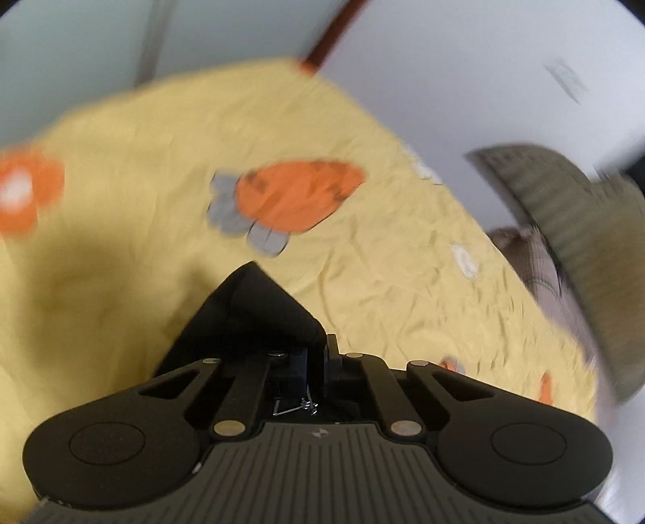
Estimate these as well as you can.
Guess how far the olive ribbed cloth near (x=576, y=241) is from the lens. (in mm) A rough figure will do.
about 938 mm
Guess how far the surface at (x=317, y=149) is from the lens. (in mm) A rough figure will do.
about 350 mm
Guess how far the surface at (x=407, y=96) is from the lens. (in mm) A rough figure will do.
about 1014 mm
Guess how far the surface at (x=421, y=150) is from the lens. (in mm) A rough figure will do.
about 1129 mm
